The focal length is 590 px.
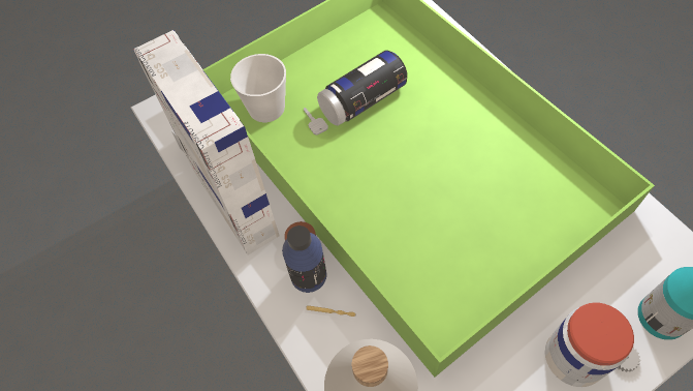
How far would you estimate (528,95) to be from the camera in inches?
36.80

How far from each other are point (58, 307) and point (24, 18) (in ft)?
3.888

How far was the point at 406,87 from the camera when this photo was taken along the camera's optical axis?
102.7cm

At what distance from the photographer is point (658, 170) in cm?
169.5

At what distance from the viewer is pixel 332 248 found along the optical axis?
85.6 centimetres

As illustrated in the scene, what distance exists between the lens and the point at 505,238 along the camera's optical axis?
873 mm

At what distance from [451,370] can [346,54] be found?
58.7cm

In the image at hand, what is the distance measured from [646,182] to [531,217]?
0.163m

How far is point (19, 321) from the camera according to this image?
155.0 centimetres

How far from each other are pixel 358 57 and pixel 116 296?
96.9cm

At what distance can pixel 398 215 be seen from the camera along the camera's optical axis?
2.953ft

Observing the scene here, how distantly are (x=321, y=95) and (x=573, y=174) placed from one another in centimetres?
41.8

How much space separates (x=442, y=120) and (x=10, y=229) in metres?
1.353

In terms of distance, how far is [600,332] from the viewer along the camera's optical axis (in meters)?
0.686

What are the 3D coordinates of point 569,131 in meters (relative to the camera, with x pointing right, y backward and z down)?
(0.342, -0.902, -0.098)

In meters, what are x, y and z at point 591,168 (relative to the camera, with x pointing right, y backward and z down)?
(0.378, -0.908, -0.042)

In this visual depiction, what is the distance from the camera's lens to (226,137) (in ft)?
2.137

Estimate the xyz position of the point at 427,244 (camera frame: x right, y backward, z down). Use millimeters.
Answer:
(120, -873, 73)
